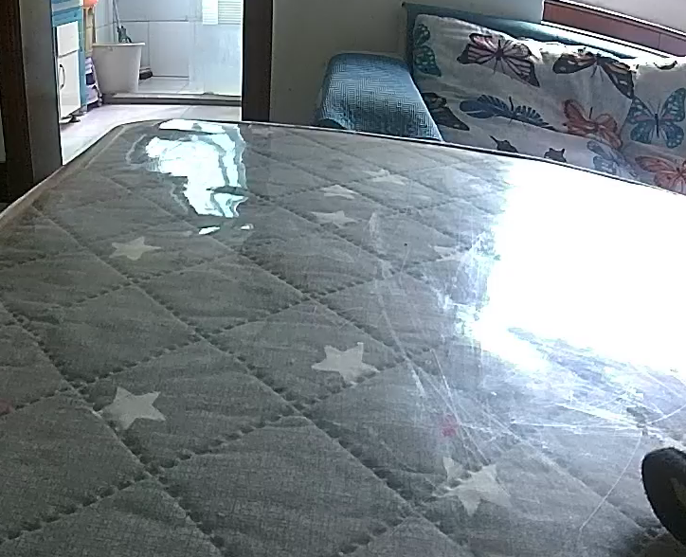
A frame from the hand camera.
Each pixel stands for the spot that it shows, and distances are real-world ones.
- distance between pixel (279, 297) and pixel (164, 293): 0.045 m.
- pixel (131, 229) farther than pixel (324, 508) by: 0.152 m.
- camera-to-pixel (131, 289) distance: 0.273 m.
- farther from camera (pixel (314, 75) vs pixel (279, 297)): Pixel (314, 75).
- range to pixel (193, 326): 0.253 m.
